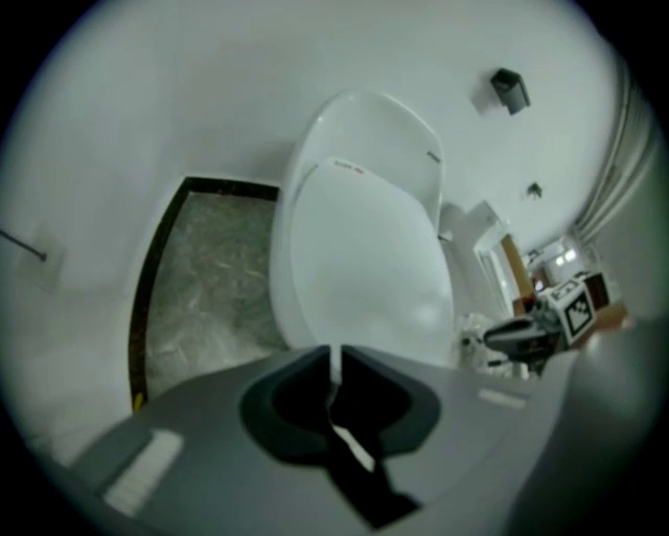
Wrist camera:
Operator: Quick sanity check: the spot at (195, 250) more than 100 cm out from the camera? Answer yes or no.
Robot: No
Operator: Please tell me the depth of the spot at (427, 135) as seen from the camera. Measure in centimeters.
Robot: 28.1
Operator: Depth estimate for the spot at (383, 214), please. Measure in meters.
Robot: 0.267
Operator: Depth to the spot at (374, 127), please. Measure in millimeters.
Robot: 265
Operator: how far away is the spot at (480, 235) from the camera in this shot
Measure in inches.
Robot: 27.8
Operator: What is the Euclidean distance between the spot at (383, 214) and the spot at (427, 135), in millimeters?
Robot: 263
